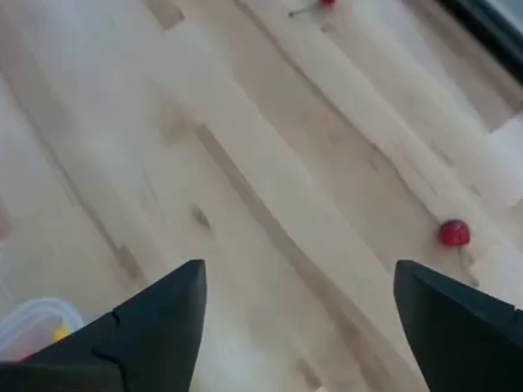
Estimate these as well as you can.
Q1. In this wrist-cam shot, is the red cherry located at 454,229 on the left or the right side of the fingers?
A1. right

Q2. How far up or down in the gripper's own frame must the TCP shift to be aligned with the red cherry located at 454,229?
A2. down by 6.0 centimetres

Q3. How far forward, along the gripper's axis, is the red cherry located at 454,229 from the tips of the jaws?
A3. approximately 16.8 centimetres

